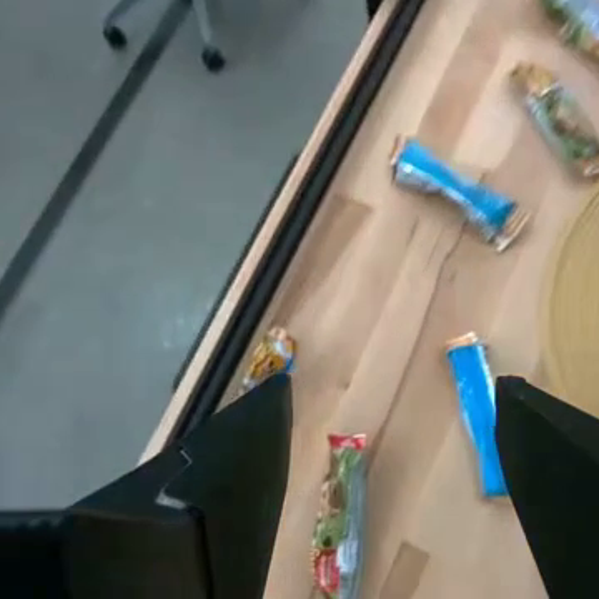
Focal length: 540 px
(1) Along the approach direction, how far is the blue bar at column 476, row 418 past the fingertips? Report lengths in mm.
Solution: 250 mm or so.
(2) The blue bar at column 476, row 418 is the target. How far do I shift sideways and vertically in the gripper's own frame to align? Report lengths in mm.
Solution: Aligning the claw with the blue bar at column 476, row 418 in the gripper's own frame takes 87 mm right and 160 mm down.
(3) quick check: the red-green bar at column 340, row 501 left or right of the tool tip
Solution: From what I can see, left.
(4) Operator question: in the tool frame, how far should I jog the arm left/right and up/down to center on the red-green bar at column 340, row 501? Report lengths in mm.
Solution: The gripper should go 14 mm left and 216 mm down.
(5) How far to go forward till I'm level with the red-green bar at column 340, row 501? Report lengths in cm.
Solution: Roughly 22.7 cm.
